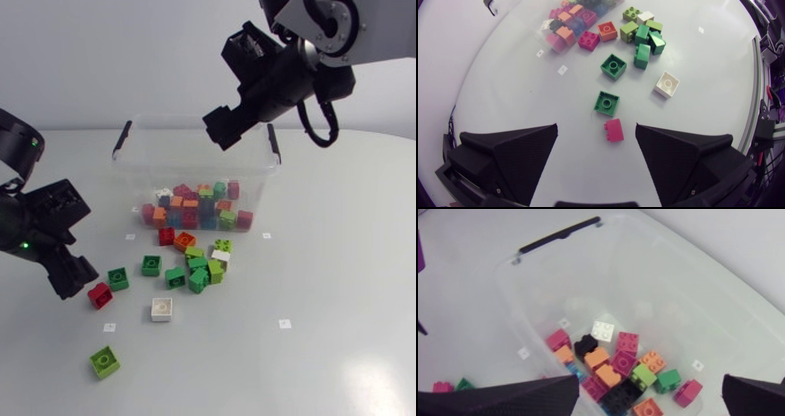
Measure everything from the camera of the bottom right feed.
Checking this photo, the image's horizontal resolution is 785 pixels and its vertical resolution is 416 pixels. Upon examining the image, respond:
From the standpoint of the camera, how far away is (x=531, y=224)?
1.889ft

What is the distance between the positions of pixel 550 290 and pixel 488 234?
0.381m

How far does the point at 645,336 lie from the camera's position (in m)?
0.365

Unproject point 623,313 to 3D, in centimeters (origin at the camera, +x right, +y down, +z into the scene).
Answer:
(3.5, 0.1, 38.7)

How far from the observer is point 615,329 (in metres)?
0.403

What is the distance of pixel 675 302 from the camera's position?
0.288 metres

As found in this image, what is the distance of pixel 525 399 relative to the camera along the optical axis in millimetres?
67

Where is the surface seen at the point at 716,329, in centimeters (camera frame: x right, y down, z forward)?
(12.9, 2.0, 25.4)

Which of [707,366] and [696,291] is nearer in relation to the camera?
[696,291]

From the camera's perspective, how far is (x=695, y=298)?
0.857 feet

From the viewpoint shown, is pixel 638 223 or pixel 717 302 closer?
pixel 717 302

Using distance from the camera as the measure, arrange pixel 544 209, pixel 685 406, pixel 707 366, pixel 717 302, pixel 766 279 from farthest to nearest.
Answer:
1. pixel 544 209
2. pixel 766 279
3. pixel 685 406
4. pixel 707 366
5. pixel 717 302

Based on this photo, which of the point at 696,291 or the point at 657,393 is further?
the point at 657,393

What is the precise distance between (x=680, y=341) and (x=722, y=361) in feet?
0.211

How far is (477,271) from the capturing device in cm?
47.6

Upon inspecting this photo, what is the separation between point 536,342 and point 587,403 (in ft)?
0.207

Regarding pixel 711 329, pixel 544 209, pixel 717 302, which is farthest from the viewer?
pixel 544 209

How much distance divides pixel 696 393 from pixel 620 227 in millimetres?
248

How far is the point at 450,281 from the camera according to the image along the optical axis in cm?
45.9

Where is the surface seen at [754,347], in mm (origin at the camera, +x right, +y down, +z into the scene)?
(160, 37, 218)

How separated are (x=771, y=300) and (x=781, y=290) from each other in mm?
38

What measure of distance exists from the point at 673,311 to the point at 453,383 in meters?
0.359

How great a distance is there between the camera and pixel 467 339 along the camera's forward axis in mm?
381
